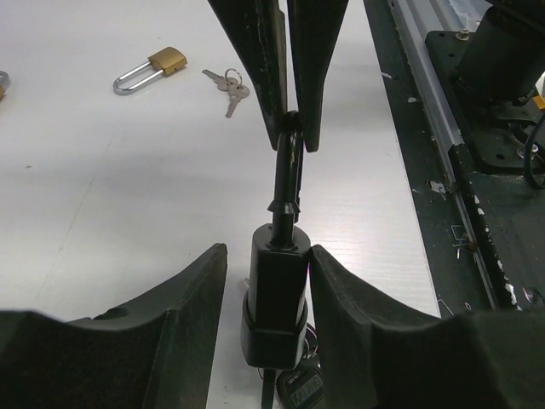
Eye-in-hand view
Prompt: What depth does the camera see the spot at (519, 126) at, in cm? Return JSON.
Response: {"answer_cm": 26.7}

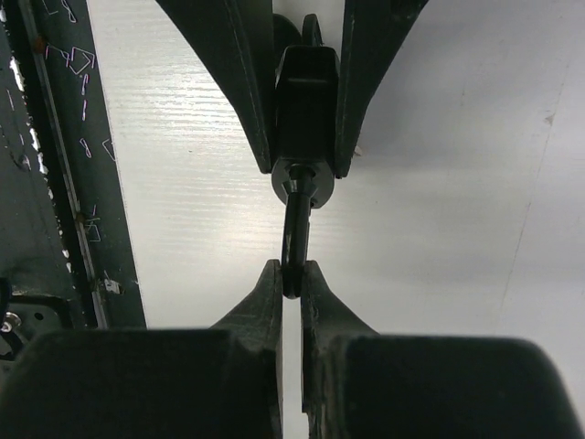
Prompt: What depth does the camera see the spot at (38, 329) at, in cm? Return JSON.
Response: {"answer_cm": 25.2}

